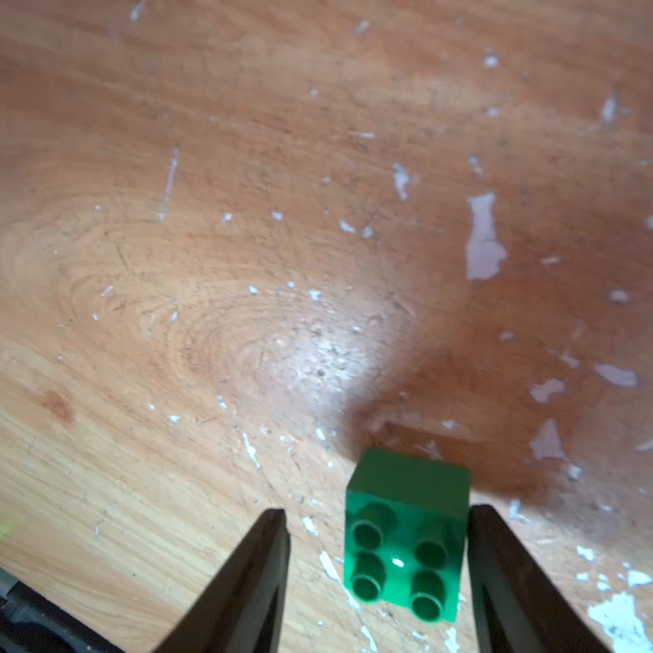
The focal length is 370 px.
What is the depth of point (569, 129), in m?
0.080
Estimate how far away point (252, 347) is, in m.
0.118
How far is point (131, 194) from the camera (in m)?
0.117
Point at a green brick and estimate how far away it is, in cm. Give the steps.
Pixel: (405, 495)
Opposite edges: (345, 528), (464, 541)
Apparent span = sqrt((464 - 345)^2 + (541 - 528)^2) = 120 px
Physical span: about 3.0 cm
Distance = focal length * physical span / apparent span = 370 * 3.0 / 120 = 9.2 cm
